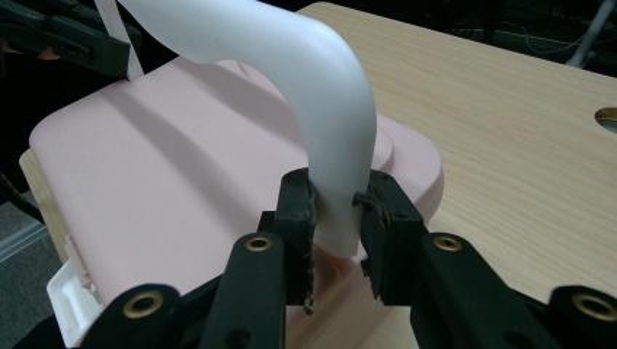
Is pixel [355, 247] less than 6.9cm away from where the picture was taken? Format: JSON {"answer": false}
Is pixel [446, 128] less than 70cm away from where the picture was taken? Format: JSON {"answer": true}
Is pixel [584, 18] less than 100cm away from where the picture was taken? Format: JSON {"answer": false}
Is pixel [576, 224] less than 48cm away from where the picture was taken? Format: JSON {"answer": true}
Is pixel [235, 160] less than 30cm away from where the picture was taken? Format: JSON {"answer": true}
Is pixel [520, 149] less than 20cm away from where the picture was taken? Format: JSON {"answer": false}
